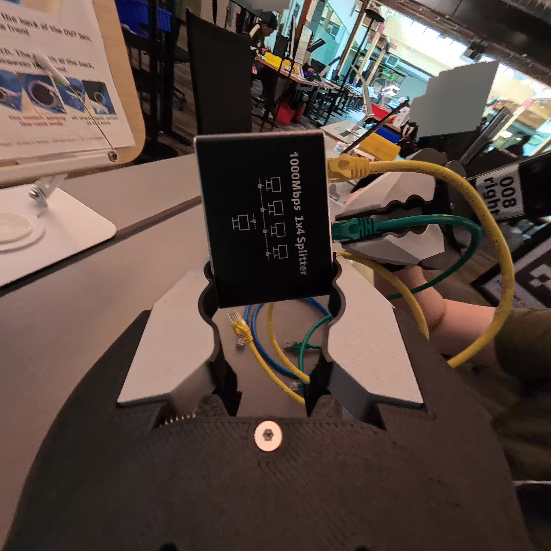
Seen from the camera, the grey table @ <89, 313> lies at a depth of 11 in.
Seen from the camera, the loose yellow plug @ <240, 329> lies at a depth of 12 in.
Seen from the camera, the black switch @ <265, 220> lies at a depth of 4 in.
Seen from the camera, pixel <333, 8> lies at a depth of 190 in.
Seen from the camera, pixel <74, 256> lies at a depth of 13 in.
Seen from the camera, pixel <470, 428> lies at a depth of 2 in.
